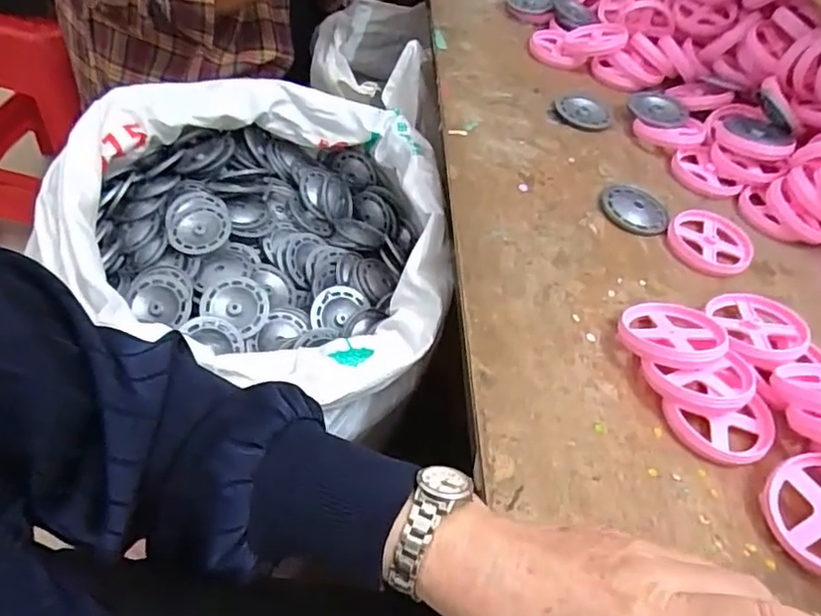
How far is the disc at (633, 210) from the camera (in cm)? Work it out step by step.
Opposite edges: (598, 196), (668, 224)
True span ≈ 6.3 cm
Span in pixels = sqrt((668 - 598)^2 + (224 - 196)^2) = 75 px
Focal length ≈ 590 px
Distance from the camera = focal length * true span / span in pixels = 590 * 6.3 / 75 = 49.6 cm
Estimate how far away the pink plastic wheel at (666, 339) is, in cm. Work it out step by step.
Opposite edges: (619, 318), (728, 351)
True span ≈ 7.5 cm
Span in pixels = sqrt((728 - 619)^2 + (351 - 318)^2) = 114 px
Distance from the camera = focal length * true span / span in pixels = 590 * 7.5 / 114 = 38.8 cm
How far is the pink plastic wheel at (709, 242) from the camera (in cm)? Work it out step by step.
Opposite edges: (668, 227), (752, 260)
True span ≈ 7.3 cm
Span in pixels = sqrt((752 - 668)^2 + (260 - 227)^2) = 90 px
Distance from the camera = focal length * true span / span in pixels = 590 * 7.3 / 90 = 47.9 cm
